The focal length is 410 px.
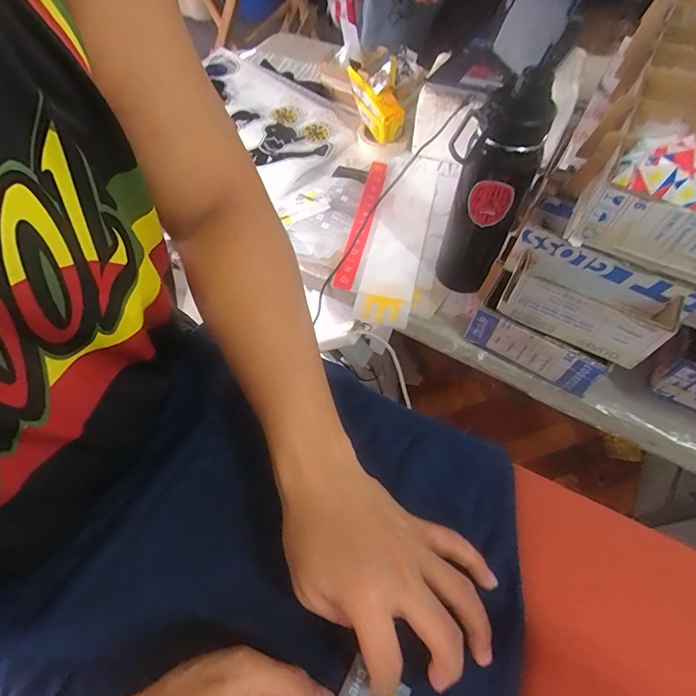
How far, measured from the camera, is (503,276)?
20.62 inches

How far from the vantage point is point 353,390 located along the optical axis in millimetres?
363

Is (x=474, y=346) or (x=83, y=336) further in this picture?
(x=474, y=346)

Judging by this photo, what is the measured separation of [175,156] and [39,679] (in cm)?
34.5

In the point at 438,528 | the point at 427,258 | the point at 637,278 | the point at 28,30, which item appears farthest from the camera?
the point at 427,258

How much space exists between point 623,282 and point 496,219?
14.7cm

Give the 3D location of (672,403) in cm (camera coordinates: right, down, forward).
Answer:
(39.9, 6.9, 50.8)

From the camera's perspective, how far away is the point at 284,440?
0.899 ft

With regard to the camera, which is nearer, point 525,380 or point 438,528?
point 438,528

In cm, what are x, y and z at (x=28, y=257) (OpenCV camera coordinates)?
(-13.6, -3.8, 17.6)

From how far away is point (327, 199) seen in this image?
0.69 meters

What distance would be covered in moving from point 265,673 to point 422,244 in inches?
22.79

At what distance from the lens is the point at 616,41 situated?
72.9 centimetres

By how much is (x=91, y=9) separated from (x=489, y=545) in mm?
382

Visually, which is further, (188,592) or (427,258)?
(427,258)

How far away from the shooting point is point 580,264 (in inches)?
17.31

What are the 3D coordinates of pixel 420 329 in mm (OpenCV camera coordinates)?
(102, -25, 580)

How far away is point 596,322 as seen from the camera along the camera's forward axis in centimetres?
41.4

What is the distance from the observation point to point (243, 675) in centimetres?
22.4

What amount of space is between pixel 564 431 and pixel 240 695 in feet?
4.45

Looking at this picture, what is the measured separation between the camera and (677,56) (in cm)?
49.0

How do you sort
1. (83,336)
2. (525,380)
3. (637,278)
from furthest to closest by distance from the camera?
1. (525,380)
2. (637,278)
3. (83,336)

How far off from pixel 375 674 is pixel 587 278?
0.42m
